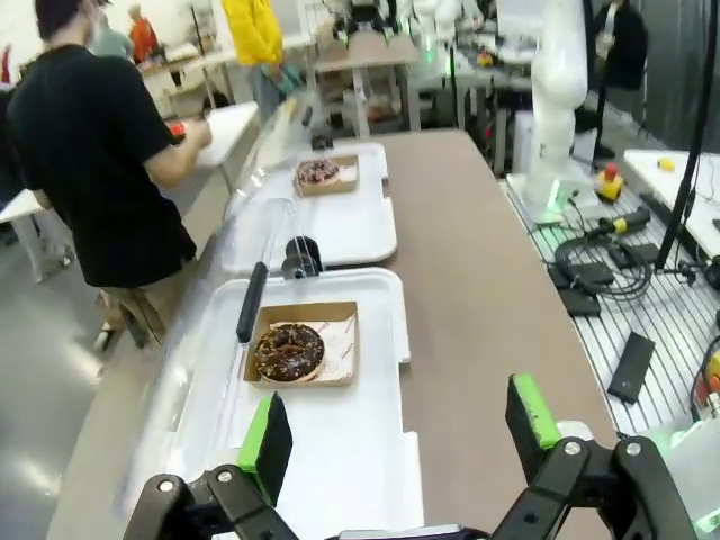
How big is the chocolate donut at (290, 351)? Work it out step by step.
Actual size: about 9.0 cm
Edges: (255, 353), (323, 353)
Apparent size = 323 - 255 = 68 px
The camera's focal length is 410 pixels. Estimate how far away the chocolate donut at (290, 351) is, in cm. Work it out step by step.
Depth = focal length * actual size / apparent size = 410 * 9.0 / 68 = 54.3 cm
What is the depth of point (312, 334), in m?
0.548
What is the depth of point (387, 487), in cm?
39.3
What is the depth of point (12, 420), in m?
1.342
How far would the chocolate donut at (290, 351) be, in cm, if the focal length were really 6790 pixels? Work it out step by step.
Depth = focal length * actual size / apparent size = 6790 * 9.0 / 68 = 898.7 cm
